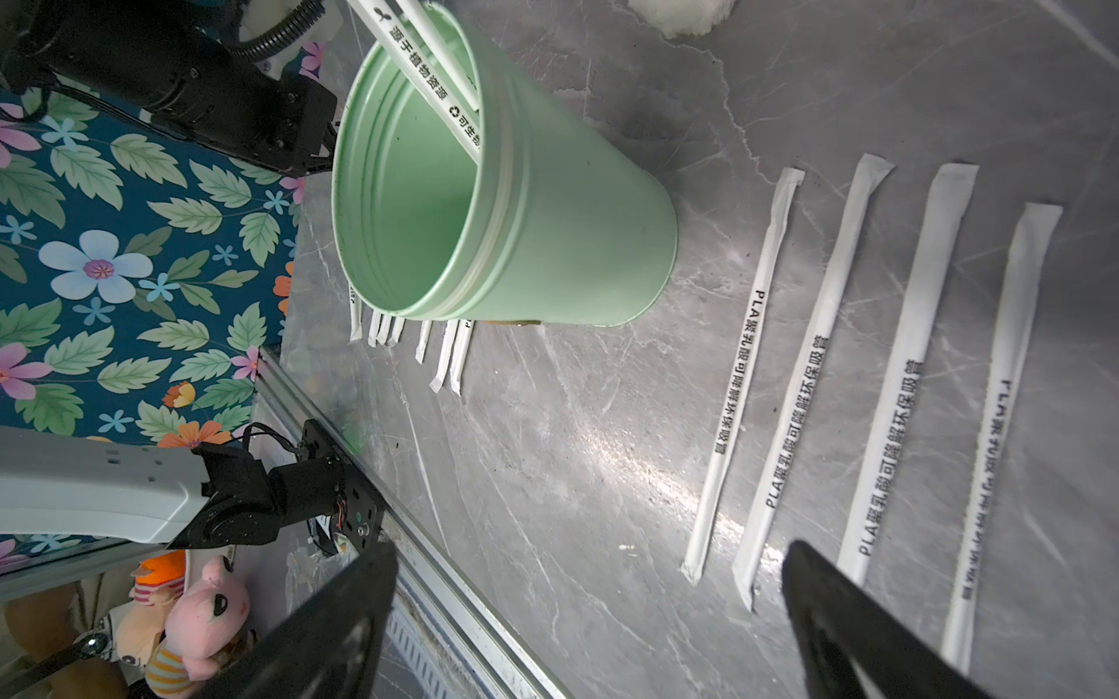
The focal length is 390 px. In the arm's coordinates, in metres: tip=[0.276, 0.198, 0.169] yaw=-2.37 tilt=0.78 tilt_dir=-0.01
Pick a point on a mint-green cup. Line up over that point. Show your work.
Mint-green cup: pixel (538, 234)
Going straight down, the gripper lands at: (737, 450)
Offset right in the picture: about -0.041 m
Offset up in the picture: about 0.091 m
Picture right, in the arm's axes = (cos(yaw), sin(yaw)) = (cos(-2.37), sin(-2.37)) = (-0.717, -0.697)
Picture up, in the arm's axes = (-sin(yaw), cos(yaw)) = (0.697, -0.717)
Move = offset right * picture right + offset up * picture up = -0.041 * (-0.717, -0.697) + 0.091 * (0.697, -0.717) = (0.093, -0.037) m
Target = tip + move = (0.276, 0.198) + (0.093, -0.037) = (0.369, 0.161) m
Distance to move = sqrt(0.093^2 + (-0.037)^2) = 0.100 m
Lined up already (within 0.02 m)? 0.100 >= 0.02, so no
